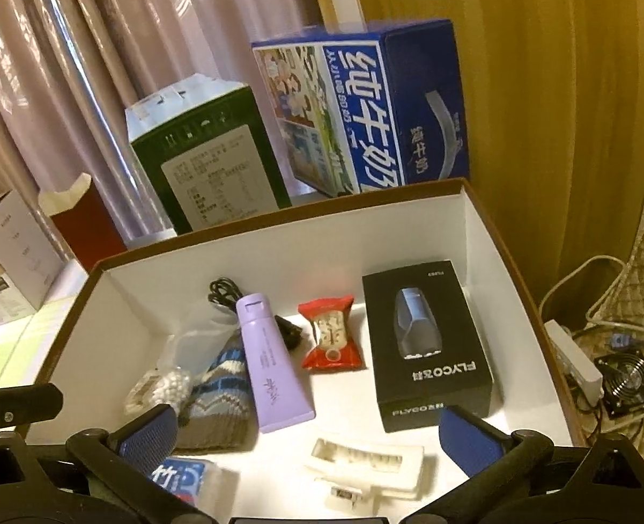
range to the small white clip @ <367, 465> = 0.236 m
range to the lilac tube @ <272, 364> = 0.309 m
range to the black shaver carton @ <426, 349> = 0.269 m
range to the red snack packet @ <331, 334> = 0.329 m
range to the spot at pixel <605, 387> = 0.523 m
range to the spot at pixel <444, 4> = 0.413 m
